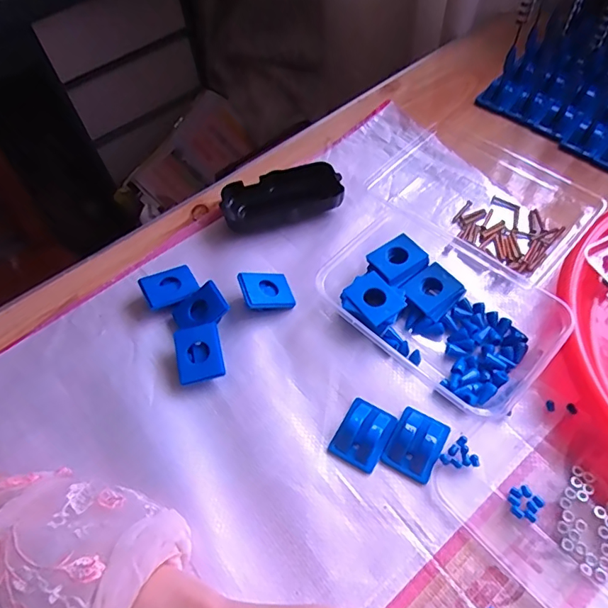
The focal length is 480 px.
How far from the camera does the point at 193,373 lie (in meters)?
0.362

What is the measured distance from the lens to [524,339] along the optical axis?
1.207ft

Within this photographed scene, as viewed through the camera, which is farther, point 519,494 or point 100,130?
point 100,130

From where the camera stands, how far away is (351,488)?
32.1 centimetres

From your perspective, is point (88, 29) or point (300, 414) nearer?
point (300, 414)

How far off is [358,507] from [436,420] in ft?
0.262

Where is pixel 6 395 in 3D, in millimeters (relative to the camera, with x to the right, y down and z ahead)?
(-231, 71, 375)

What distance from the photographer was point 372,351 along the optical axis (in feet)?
1.247

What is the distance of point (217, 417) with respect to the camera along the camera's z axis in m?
0.355

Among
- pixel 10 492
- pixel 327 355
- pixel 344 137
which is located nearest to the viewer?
pixel 10 492

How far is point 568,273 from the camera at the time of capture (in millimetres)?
369

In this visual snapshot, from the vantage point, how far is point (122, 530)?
0.857 ft

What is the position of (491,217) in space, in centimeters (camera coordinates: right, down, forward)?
(17.2, -8.0, 44.2)

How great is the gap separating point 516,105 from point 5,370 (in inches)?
21.96

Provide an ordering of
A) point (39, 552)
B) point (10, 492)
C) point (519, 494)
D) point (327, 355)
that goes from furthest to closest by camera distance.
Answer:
1. point (327, 355)
2. point (519, 494)
3. point (10, 492)
4. point (39, 552)

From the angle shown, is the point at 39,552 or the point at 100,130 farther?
the point at 100,130

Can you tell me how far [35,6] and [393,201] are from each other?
840 mm

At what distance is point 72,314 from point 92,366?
0.063 metres

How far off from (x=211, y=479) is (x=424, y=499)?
0.143 metres

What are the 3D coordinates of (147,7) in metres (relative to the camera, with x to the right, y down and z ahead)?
(-0.329, -0.624, 1.014)

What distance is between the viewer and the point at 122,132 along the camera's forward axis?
1165 millimetres

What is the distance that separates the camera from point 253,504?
12.59 inches

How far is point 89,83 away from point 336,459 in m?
1.027
